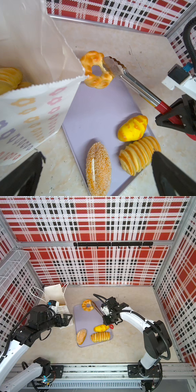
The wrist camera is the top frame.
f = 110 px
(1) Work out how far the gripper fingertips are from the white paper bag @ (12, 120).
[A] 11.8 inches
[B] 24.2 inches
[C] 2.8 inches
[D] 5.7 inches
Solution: C
